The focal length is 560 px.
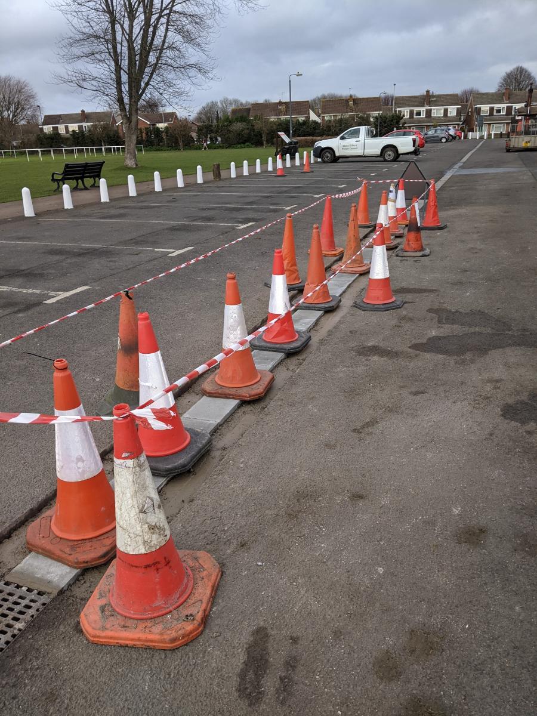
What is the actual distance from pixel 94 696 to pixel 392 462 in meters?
2.13

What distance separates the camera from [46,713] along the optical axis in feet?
6.86

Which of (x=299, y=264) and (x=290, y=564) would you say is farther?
(x=299, y=264)

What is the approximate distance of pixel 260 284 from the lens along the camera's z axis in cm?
788

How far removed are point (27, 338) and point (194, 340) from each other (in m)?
1.82

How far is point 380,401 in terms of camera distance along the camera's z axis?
4.42 m

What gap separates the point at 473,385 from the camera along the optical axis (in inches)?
182

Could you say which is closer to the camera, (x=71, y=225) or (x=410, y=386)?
(x=410, y=386)

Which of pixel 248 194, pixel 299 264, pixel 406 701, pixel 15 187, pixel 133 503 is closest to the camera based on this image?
pixel 406 701

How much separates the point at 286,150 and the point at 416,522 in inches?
1436

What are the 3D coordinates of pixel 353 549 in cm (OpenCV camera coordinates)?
(43, 97, 283)

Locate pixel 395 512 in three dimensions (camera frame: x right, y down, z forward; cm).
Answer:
(70, 85, 309)

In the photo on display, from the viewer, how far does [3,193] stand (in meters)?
21.1

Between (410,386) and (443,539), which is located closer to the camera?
(443,539)

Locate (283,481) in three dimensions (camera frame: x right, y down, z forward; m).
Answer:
(0.09, 0.76, 3.44)

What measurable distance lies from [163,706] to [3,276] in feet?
26.5

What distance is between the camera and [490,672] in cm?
215

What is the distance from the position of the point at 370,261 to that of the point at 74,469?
7081 mm

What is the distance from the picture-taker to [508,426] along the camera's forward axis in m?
3.94

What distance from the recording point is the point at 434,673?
216 centimetres

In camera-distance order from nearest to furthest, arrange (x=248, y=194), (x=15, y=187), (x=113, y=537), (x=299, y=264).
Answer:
1. (x=113, y=537)
2. (x=299, y=264)
3. (x=248, y=194)
4. (x=15, y=187)

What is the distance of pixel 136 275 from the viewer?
8.50m

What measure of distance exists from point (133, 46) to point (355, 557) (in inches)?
1231
